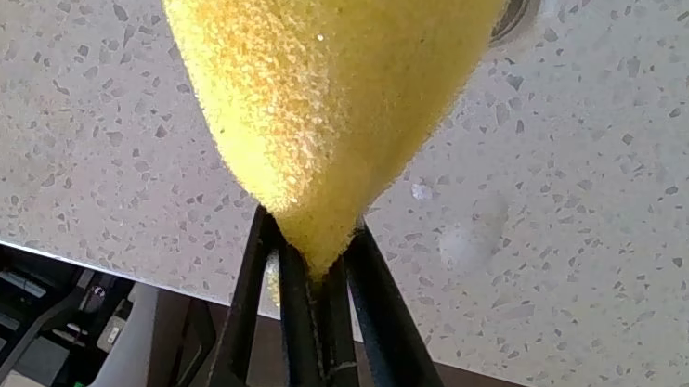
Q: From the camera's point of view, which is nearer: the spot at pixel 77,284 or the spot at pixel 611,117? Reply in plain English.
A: Out of the spot at pixel 77,284 and the spot at pixel 611,117, closest to the camera is the spot at pixel 611,117.
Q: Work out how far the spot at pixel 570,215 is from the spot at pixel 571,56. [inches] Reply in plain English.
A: The distance of the spot at pixel 570,215 from the spot at pixel 571,56 is about 2 inches.
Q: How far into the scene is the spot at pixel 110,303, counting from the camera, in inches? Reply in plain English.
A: The spot at pixel 110,303 lies at roughly 37 inches from the camera.
